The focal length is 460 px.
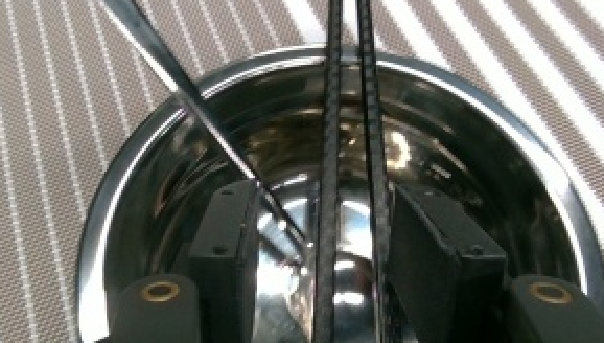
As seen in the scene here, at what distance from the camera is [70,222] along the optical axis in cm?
17.5

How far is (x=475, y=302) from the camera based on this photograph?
7.4cm

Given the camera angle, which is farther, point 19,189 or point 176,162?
point 19,189

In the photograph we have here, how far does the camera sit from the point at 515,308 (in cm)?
6.9

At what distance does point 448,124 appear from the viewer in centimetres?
14.8

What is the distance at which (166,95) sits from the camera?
0.202 meters

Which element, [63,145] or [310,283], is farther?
[63,145]

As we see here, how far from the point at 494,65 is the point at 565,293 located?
6.48 inches

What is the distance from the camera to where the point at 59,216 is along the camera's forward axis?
17.6 cm

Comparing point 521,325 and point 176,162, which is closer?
point 521,325

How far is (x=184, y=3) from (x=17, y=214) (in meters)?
0.126

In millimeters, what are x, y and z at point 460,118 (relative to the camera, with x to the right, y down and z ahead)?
(50, -17, 145)

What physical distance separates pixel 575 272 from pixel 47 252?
0.176 meters

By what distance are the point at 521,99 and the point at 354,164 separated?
0.091m

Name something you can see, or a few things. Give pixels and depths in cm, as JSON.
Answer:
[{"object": "metal rod", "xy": [157, 57], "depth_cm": 13.3}, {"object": "bowl", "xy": [513, 151], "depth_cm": 13.6}]

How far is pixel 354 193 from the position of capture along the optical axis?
0.565 ft

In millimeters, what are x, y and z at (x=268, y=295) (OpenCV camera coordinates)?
(-12, 43, 156)

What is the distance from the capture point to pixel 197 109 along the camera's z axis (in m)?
0.137
